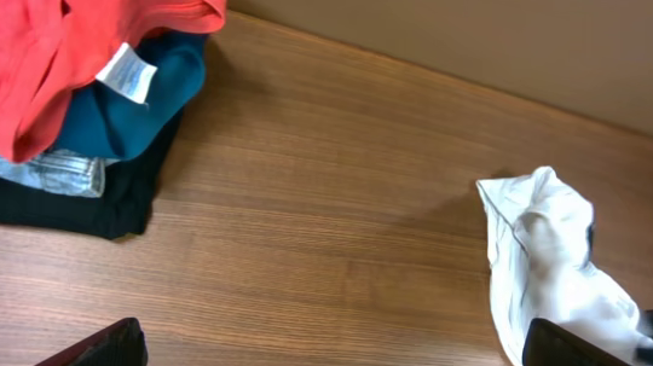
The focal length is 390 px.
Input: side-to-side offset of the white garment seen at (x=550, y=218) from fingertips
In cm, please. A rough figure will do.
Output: Right by 23 cm.
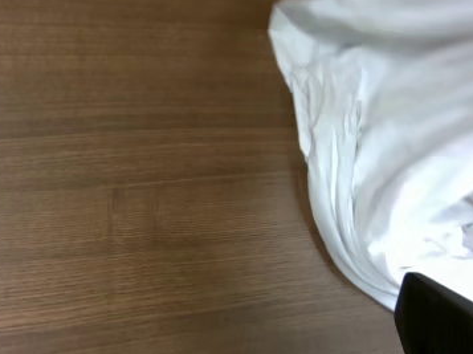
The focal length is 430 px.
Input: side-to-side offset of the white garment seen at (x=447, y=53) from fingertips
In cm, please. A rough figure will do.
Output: Right by 26 cm.
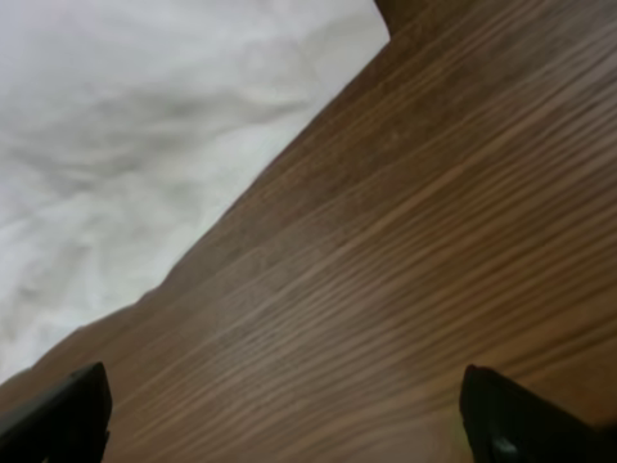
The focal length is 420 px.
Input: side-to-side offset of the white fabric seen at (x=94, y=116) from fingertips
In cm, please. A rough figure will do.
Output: Left by 7 cm.
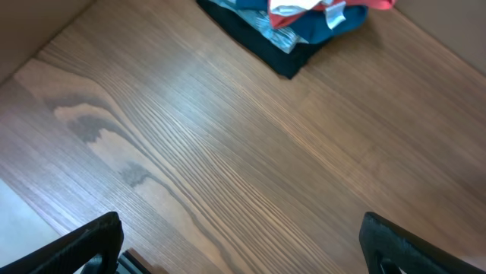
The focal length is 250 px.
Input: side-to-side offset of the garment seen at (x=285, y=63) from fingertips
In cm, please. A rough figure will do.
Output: Right by 8 cm.
